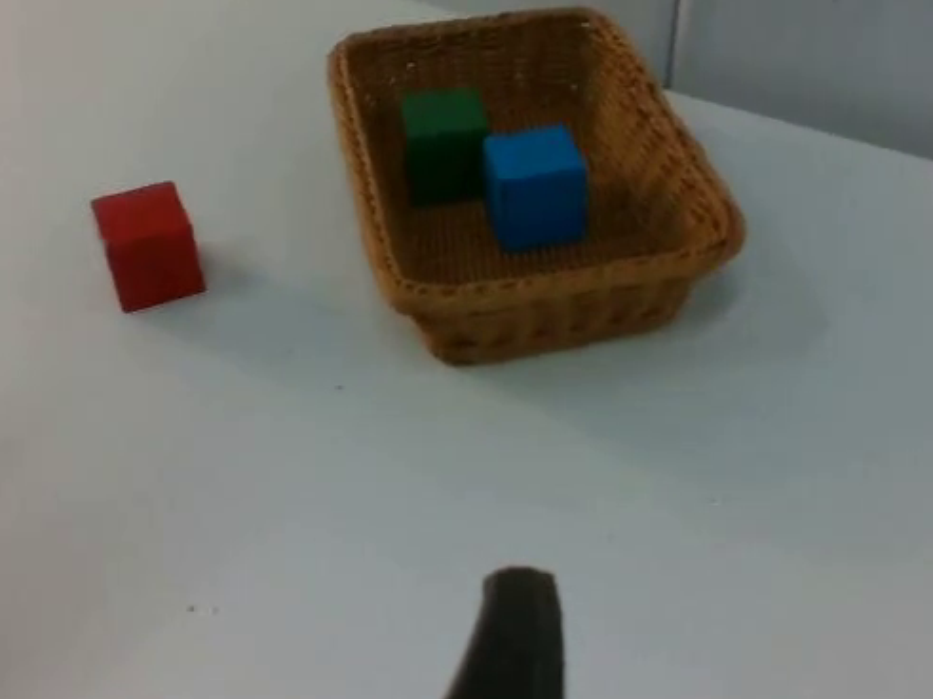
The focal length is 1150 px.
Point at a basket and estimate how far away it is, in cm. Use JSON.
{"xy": [563, 310], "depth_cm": 59.6}
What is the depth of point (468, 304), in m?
0.566
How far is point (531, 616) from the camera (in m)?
0.104
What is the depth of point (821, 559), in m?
0.525
